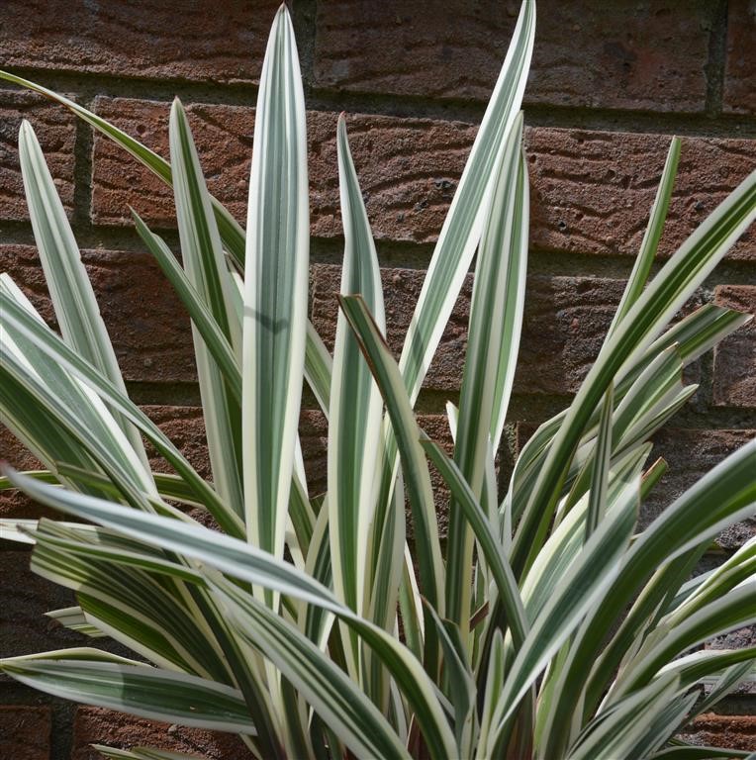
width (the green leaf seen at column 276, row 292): 2.9 cm
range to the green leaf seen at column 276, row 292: 63.5 cm
